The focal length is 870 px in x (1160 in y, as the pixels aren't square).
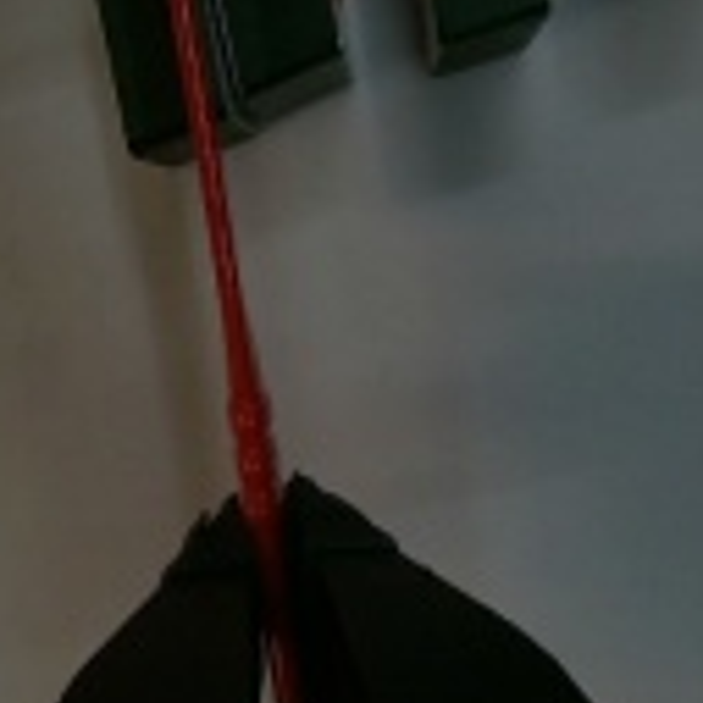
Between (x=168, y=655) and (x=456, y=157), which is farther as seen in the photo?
(x=456, y=157)

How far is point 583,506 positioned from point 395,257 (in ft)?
0.19

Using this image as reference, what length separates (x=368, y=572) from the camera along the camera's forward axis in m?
0.10

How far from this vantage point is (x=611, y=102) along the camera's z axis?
19.4 cm

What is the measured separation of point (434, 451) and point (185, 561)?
0.10m

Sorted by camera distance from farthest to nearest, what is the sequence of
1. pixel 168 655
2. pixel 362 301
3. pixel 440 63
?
1. pixel 362 301
2. pixel 440 63
3. pixel 168 655

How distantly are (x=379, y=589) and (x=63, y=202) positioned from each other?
133mm

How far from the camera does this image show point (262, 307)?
0.20 meters

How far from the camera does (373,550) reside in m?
0.11

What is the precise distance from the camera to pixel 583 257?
196 mm

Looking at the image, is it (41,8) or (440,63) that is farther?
(41,8)

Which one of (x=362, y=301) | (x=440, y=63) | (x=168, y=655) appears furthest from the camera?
(x=362, y=301)

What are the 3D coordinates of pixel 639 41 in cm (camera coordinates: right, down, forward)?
(5.9, -4.8, 19.3)

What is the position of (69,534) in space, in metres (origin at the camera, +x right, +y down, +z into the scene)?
(-0.070, 0.034, 0.207)

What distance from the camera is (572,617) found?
20.0cm

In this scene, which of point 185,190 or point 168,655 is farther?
point 185,190

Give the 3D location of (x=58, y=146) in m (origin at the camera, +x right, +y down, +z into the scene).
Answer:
(-0.070, -0.037, 0.202)

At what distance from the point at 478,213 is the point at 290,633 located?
0.10 m

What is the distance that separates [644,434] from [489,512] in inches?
1.39

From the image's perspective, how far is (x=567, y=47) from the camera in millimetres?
194

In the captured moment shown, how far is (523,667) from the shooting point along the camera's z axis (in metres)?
0.09

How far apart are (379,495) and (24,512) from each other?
8.8 centimetres

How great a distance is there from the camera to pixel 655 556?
198 millimetres
